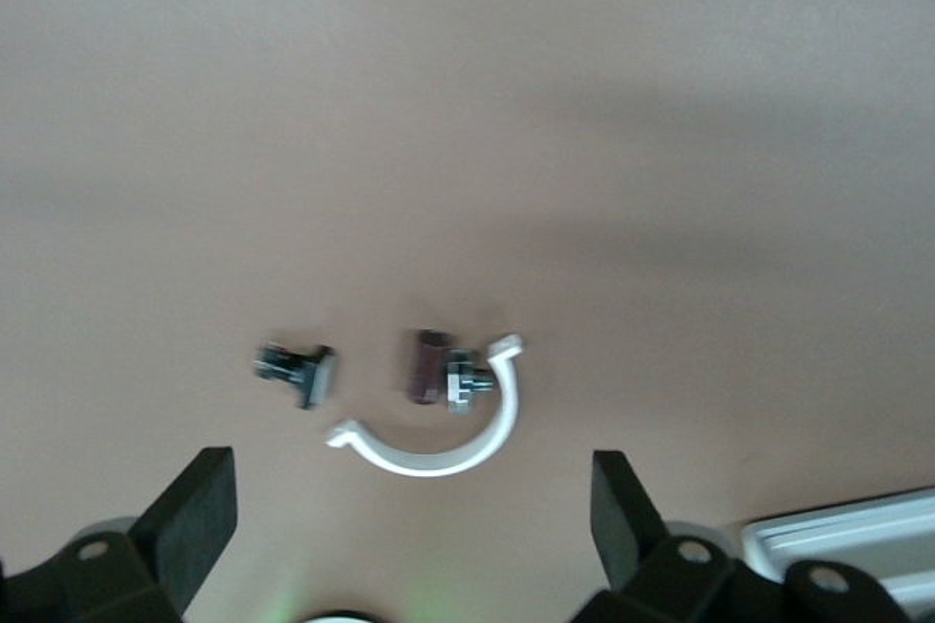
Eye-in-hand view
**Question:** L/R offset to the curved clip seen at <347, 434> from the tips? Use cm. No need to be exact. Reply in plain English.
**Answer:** Lining my fingers up with the curved clip seen at <347, 434> takes a sideways move of 9 cm left.

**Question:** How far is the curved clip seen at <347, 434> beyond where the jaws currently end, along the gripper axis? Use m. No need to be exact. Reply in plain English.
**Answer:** The approach-axis offset between the TCP and the curved clip seen at <347, 434> is 0.39 m.

